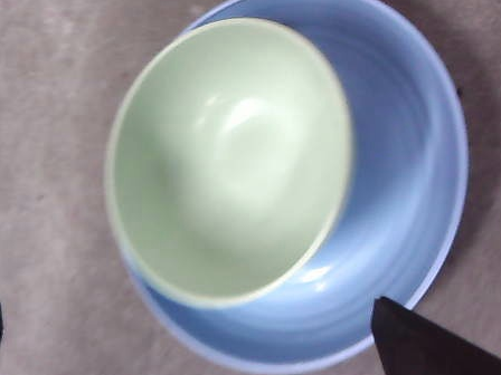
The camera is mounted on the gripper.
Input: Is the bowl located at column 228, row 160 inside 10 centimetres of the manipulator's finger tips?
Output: no
